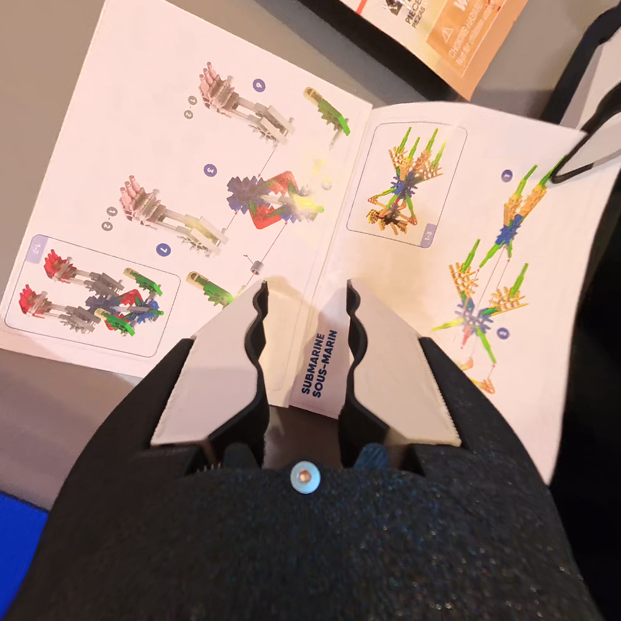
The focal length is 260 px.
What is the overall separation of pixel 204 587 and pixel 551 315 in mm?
200

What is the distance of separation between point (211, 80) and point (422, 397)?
0.638 ft

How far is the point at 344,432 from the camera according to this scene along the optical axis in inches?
6.38

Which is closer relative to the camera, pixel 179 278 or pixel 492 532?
pixel 492 532

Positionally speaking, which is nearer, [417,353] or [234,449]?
[234,449]

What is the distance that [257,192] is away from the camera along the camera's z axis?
154 mm

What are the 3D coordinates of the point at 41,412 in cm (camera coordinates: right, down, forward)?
(-13.0, 4.9, 12.5)

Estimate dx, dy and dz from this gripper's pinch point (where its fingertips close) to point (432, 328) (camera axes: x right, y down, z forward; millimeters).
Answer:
(77, 27, 13)

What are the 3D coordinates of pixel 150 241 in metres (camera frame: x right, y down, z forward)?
(-0.086, -0.037, 0.139)

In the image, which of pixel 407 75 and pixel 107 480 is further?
pixel 407 75

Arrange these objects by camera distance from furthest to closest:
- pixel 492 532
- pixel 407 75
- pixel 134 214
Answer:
pixel 407 75, pixel 134 214, pixel 492 532

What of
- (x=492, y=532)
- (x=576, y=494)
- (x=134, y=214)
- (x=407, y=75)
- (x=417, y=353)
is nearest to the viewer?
(x=492, y=532)

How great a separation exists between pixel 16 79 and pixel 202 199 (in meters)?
0.10

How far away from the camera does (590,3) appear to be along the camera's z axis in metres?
0.24

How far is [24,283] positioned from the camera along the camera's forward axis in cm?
12.5

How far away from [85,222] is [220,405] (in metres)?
0.13

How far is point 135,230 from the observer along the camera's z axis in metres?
0.14

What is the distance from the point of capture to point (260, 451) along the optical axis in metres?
0.15

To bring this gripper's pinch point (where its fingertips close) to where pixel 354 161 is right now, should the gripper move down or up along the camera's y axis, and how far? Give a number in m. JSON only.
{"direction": "up", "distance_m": 0.080}

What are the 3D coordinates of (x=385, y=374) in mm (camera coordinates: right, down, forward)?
(22, 19, 79)

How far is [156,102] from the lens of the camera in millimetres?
141

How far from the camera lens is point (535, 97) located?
215 mm

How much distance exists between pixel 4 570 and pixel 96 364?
0.260ft

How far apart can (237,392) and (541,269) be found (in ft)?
0.60

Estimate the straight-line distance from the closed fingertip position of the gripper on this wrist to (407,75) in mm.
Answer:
168

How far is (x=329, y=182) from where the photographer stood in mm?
166

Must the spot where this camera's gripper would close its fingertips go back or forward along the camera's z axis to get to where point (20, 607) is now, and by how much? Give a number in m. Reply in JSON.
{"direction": "back", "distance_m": 0.112}
